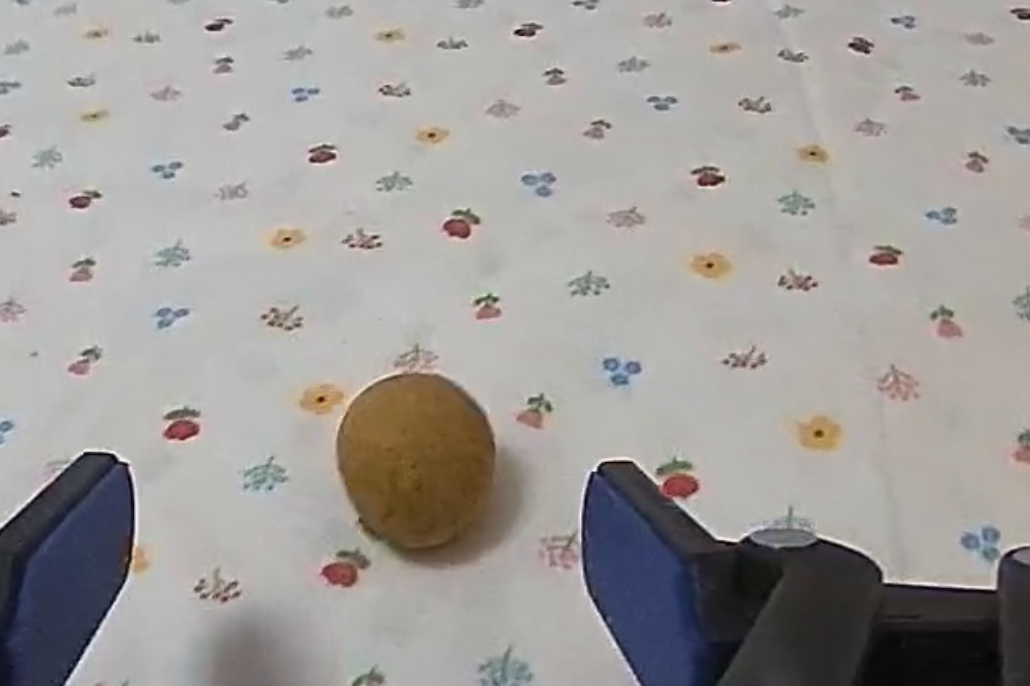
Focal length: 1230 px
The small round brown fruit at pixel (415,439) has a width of 24 mm.
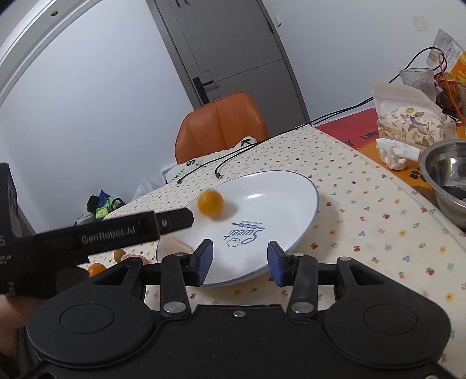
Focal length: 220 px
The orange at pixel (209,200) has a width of 38 mm.
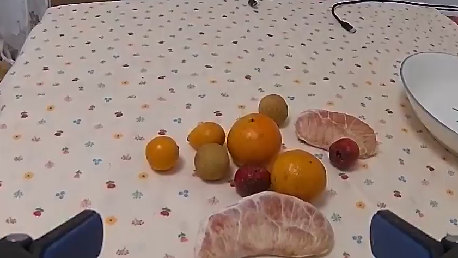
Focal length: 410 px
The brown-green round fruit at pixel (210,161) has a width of 25 mm.
